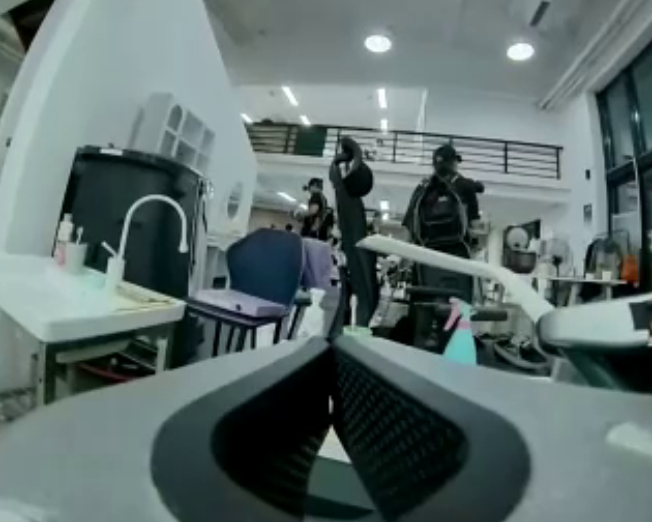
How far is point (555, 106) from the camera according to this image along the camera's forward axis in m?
5.125

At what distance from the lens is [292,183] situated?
619.2 centimetres

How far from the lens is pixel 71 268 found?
972mm

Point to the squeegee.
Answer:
(456, 262)

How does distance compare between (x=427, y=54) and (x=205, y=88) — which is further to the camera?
(x=427, y=54)

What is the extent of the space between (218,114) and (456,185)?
3.007 meters

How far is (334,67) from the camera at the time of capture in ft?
19.266

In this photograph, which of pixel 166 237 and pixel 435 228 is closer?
pixel 166 237

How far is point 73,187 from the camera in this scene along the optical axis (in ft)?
3.998

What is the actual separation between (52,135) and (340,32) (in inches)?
226.58

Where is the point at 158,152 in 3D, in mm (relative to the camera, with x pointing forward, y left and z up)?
(2367, 1444, 869)

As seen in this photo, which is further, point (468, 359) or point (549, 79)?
point (549, 79)

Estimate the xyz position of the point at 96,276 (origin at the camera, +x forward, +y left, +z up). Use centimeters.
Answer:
(101.8, 83.2, -9.3)

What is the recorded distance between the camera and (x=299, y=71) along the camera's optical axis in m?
5.987

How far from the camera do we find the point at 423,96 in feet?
19.454

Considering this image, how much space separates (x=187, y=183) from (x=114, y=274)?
0.606m

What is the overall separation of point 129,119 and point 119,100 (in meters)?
0.197

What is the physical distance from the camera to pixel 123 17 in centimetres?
111.6
